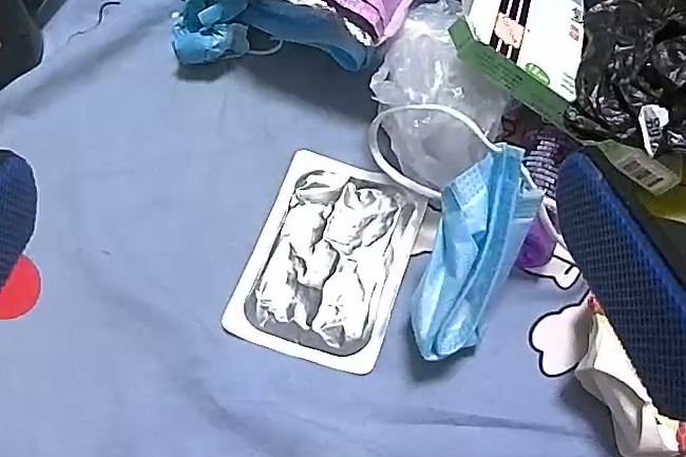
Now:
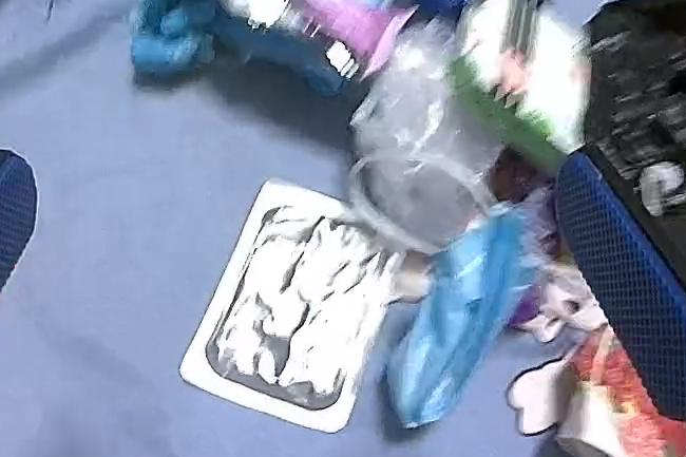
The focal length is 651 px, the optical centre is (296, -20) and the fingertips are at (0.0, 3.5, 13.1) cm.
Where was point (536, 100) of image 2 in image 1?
[533, 53]
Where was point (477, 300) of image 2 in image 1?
[483, 230]
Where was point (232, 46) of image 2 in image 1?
[265, 35]
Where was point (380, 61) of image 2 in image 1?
[392, 32]
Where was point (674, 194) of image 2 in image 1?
[671, 131]
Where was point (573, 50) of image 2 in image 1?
[574, 13]
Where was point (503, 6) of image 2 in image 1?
out of view
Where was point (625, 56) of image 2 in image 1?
[622, 13]
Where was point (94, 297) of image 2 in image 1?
[140, 260]
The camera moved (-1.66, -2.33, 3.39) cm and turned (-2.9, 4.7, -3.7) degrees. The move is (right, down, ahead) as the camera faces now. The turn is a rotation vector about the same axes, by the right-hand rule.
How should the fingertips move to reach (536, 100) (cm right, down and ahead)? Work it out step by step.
In image 1: (533, 53)
Lens distortion: significant, but it mostly cancels in the depth
With the camera's turn undone = (533, 53) rotated by (2.9, -4.7, 3.7) degrees = (469, 31)
Shift in y = 31 - 100 = -69 px
Pixels from centre = 31 - (-20) = 51 px
Depth = (focal length · move down - pixels from centre · move ahead) / shift = (651 · (-2.33) - 51 · 3.39) / (-69) = (-1516.83 - 172.89) / (-69) = -1689.72 / (-69) = 24.5 cm
Right of the camera ≈ 9.6 cm
Down from the camera ≈ 4.8 cm
Offset = (right, down, depth) - fingertips = (9.6, 4.8, 24.5) - (0.0, 3.5, 13.1) = (9.6, 1.3, 11.4) cm
If I closed now, would that point be between the fingertips? no
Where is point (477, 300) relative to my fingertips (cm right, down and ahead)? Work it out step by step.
In image 1: (483, 230)
Lens distortion: too large to triangulate
Depth by eye ≈ 19.3 cm
Right of the camera ≈ 6.0 cm
Down from the camera ≈ 10.7 cm
Offset = (right, down, depth) - fingertips = (6.0, 10.7, 19.3) - (0.0, 3.5, 13.1) = (6.0, 7.2, 6.2) cm
If I closed now, would that point be between the fingertips? no
